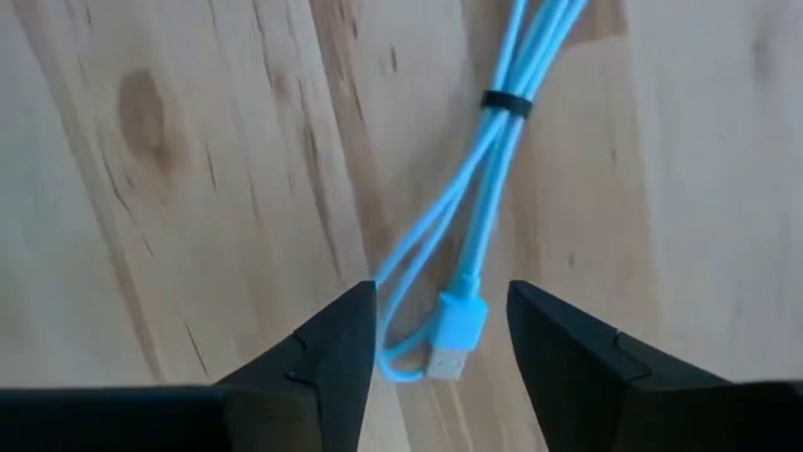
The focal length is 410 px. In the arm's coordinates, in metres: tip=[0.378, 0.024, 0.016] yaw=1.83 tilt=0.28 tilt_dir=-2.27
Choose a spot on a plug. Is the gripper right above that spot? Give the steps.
Plug: pixel (456, 337)
Spot straight below the gripper: (452, 278)
Error right in the image ~ 0.001 m
Error up in the image ~ -0.019 m
Image right, in the arm's axes = (cos(yaw), sin(yaw)) = (cos(1.83), sin(1.83)) = (-0.256, 0.967)
Image up, in the arm's axes = (-sin(yaw), cos(yaw)) = (-0.967, -0.256)
Move = error right * image right + error up * image up = 0.001 * (-0.256, 0.967) + (-0.019) * (-0.967, -0.256) = (0.018, 0.006) m
Goal = tip + move = (0.378, 0.024) + (0.018, 0.006) = (0.396, 0.030) m
Distance to move = sqrt(0.018**2 + 0.006**2) = 0.019 m
Lined up (within 0.02 m)? 0.019 < 0.02, so yes
